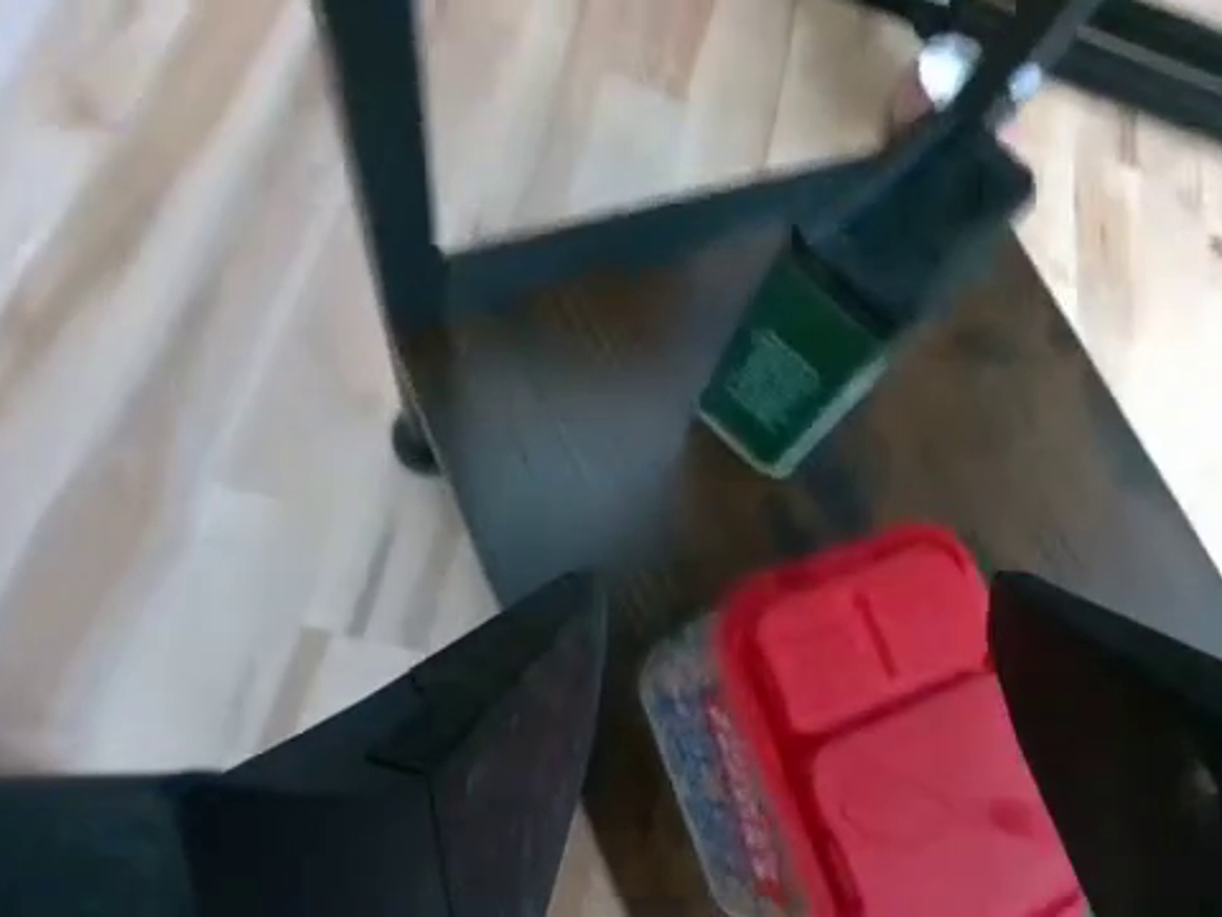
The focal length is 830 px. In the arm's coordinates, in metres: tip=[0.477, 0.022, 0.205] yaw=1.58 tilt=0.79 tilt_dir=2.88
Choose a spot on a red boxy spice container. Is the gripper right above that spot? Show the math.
Red boxy spice container: pixel (859, 801)
Spot straight below the gripper: (759, 633)
Offset right in the image ≈ 0.015 m
Offset up in the image ≈ -0.024 m
Image right, in the arm's axes = (cos(yaw), sin(yaw)) = (cos(1.58), sin(1.58)) = (-0.009, 1.000)
Image up, in the arm's axes = (-sin(yaw), cos(yaw)) = (-1.000, -0.009)
Move = offset right · image right + offset up · image up = 0.015 · (-0.009, 1.000) + (-0.024) · (-1.000, -0.009) = (0.024, 0.015) m
Target = tip + move = (0.477, 0.022) + (0.024, 0.015) = (0.501, 0.037) m
Length of the move = √(0.024² + 0.015²) = 0.028 m
Lined up (within 0.02 m)? 0.028 ≥ 0.02, so no
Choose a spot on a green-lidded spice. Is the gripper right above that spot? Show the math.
Green-lidded spice: pixel (803, 357)
Spot straight below the gripper: (759, 633)
Offset right in the image ≈ 0.019 m
Offset up in the image ≈ 0.065 m
Image right, in the arm's axes = (cos(yaw), sin(yaw)) = (cos(1.58), sin(1.58)) = (-0.009, 1.000)
Image up, in the arm's axes = (-sin(yaw), cos(yaw)) = (-1.000, -0.009)
Move = offset right · image right + offset up · image up = 0.019 · (-0.009, 1.000) + 0.065 · (-1.000, -0.009) = (-0.065, 0.018) m
Target = tip + move = (0.477, 0.022) + (-0.065, 0.018) = (0.412, 0.040) m
Length of the move = √((-0.065)² + 0.018²) = 0.067 m
Lined up (within 0.02 m)? 0.067 ≥ 0.02, so no
